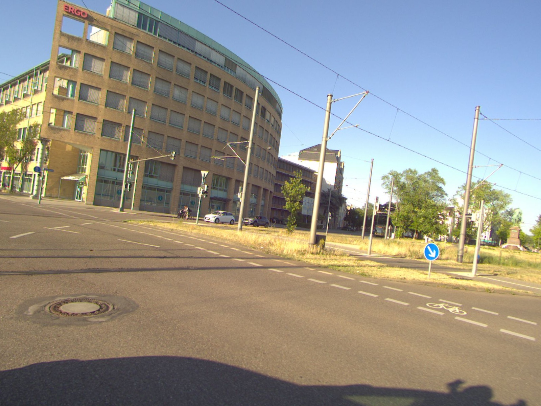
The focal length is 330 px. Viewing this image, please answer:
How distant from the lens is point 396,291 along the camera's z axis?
8768 mm

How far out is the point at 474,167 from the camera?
25.3 m

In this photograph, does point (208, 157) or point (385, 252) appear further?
point (208, 157)

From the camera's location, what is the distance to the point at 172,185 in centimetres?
4739

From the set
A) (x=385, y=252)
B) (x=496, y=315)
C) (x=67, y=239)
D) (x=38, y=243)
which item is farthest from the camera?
(x=385, y=252)

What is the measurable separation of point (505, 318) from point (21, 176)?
65.1 metres

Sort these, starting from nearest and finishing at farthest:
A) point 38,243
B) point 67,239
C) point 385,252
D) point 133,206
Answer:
point 38,243, point 67,239, point 385,252, point 133,206

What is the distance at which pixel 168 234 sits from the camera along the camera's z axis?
15.3 m

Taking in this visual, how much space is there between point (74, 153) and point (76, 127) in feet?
37.5

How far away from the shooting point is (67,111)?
1529 inches

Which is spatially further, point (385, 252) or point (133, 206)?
point (133, 206)

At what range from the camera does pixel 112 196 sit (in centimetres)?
4236

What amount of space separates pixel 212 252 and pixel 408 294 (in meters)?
6.22

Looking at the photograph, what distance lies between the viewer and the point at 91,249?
8.73 meters

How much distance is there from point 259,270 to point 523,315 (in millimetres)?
6546

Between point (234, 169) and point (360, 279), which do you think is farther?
point (234, 169)

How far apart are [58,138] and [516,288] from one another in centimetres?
4388

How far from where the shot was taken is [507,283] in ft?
51.0

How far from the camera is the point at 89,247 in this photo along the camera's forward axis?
900 centimetres

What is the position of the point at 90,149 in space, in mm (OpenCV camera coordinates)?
(-23289, -6591, 42654)

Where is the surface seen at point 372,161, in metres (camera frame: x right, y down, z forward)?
(14.56, -5.60, 48.18)

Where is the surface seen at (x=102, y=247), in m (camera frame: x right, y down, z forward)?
(-4.77, 1.20, 9.30)

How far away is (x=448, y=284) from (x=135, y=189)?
39990 mm
